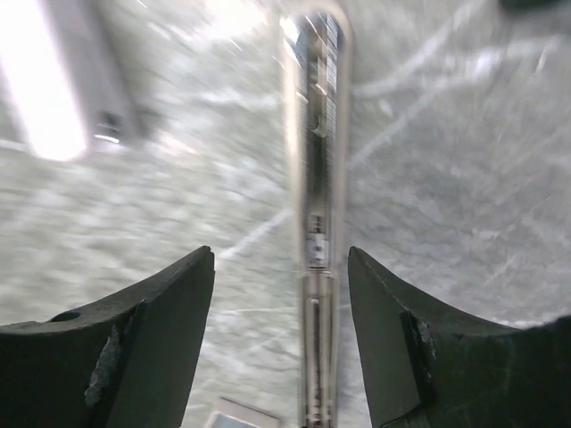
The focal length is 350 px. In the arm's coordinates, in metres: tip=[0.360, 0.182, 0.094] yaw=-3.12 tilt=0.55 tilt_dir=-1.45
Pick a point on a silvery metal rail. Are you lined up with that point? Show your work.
Silvery metal rail: at (318, 40)
Going straight down, the gripper lands at: (292, 202)
Gap right in the image ≈ 0.014 m
Gap up in the image ≈ 0.093 m
Image right, in the arm's axes = (cos(yaw), sin(yaw)) = (cos(-3.12), sin(-3.12)) = (-1.000, -0.022)
Image up, in the arm's axes = (-sin(yaw), cos(yaw)) = (0.022, -1.000)
Move = gap right * image right + gap up * image up = 0.014 * (-1.000, -0.022) + 0.093 * (0.022, -1.000) = (-0.012, -0.093) m
Goal = tip + move = (0.360, 0.182) + (-0.012, -0.093) = (0.348, 0.089) m
Length of the move = sqrt((-0.012)^2 + (-0.093)^2) = 0.094 m
Lined up (within 0.02 m)? 0.094 >= 0.02, so no
